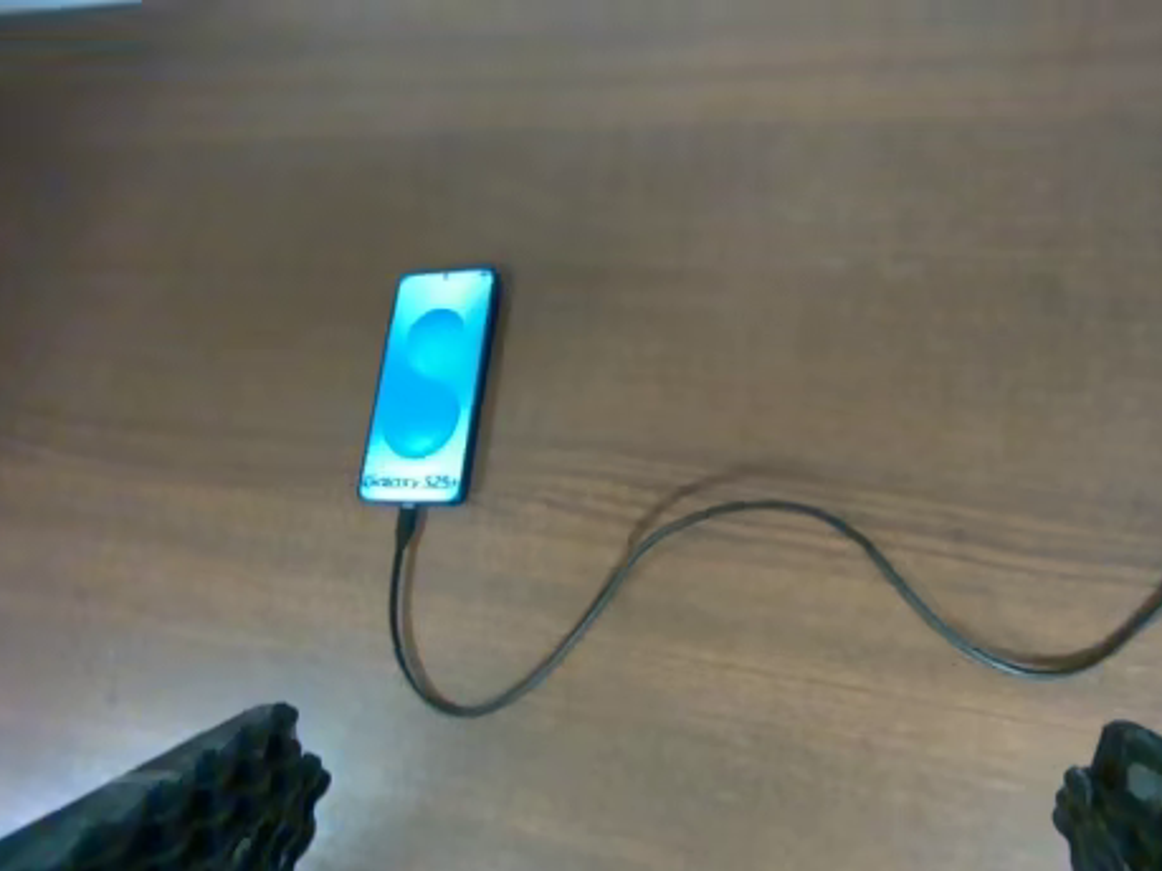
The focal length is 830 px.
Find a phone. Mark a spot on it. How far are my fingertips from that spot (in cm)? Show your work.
Where the fingertips would meet: pixel (699, 755), depth ≈ 9.5 cm
Phone: pixel (446, 302), depth ≈ 54.3 cm
Forward = object depth − fingertip depth = 54.3 − 9.5 = 44.8 cm
Right of the fingertips ≈ -16.8 cm
Down from the fingertips ≈ -13.5 cm
Distance = √(forward² + right² + down²) = √(44.8² + (-16.8)² + (-13.5)²) = 49.7 cm
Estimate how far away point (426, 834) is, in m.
0.45
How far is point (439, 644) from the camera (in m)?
0.48
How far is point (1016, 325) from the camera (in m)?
0.45
